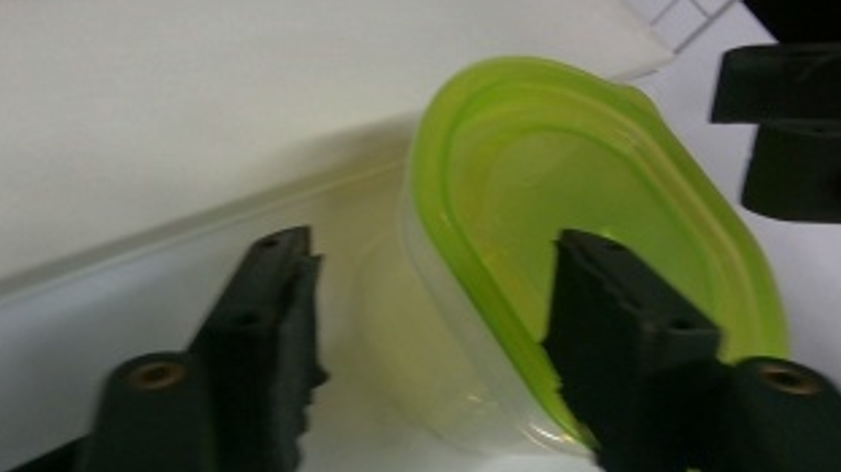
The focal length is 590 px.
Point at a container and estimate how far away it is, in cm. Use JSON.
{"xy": [524, 173], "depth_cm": 14.7}
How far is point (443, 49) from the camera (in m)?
0.22
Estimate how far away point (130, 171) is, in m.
0.14
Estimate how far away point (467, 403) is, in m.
0.16
